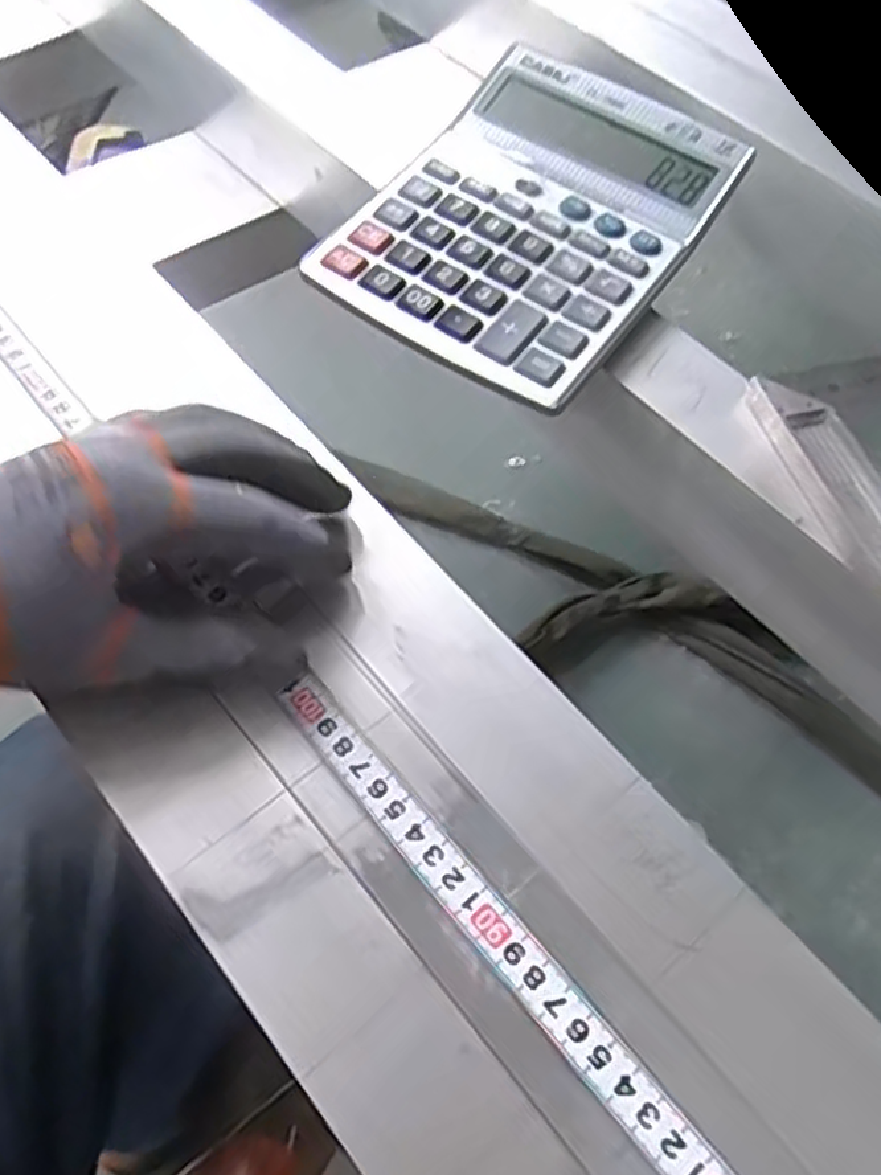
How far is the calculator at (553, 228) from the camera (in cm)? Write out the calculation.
Opposite edges: (631, 88), (421, 351)
True span: about 16.6 cm
Apparent span = sqrt((631 - 421)^2 + (351 - 88)^2) = 337 px
Focal length: about 920 px
Distance from the camera = focal length * true span / apparent span = 920 * 16.6 / 337 = 45.3 cm
